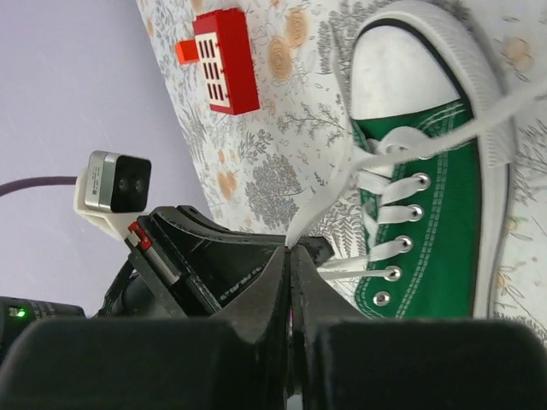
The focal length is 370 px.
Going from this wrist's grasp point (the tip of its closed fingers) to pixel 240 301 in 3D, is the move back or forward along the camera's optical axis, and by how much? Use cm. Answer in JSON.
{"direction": "back", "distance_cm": 5.8}

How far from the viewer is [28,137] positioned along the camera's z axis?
653 mm

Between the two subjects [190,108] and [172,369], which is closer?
[172,369]

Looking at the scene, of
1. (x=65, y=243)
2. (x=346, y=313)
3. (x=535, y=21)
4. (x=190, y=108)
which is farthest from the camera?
(x=65, y=243)

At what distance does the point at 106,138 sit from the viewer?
0.709m

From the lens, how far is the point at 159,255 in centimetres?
24.3

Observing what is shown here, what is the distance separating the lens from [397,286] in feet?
0.698

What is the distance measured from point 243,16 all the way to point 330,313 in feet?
1.163

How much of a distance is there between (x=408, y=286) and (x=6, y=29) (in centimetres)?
75.8

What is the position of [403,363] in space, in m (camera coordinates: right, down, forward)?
(0.011, 0.014, 0.031)

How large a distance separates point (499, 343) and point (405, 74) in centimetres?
18.5

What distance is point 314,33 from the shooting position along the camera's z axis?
0.291 m

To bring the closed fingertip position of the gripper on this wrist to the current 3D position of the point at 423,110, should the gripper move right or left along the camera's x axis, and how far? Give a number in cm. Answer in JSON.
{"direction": "right", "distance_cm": 7.2}

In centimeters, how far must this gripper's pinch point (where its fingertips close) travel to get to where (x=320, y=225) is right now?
23.6

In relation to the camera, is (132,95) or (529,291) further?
(132,95)

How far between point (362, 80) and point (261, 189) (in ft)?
0.901

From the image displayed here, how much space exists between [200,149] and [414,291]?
48.6 centimetres

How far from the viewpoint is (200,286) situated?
9.47 inches

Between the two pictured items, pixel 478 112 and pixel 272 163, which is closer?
pixel 478 112

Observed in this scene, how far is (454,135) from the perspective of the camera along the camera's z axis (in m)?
0.187

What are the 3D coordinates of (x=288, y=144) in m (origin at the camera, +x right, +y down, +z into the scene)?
(0.016, -0.062, 0.380)

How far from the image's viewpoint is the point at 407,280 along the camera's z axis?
0.691ft

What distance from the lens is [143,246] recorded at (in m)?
0.246

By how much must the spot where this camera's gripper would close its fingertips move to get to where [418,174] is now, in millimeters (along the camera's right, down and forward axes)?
(73, -37, 51)

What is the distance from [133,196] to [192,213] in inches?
1.80

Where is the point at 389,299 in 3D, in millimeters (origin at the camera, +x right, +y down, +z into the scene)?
(69, 56, 214)

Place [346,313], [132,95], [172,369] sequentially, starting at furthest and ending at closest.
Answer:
1. [132,95]
2. [346,313]
3. [172,369]
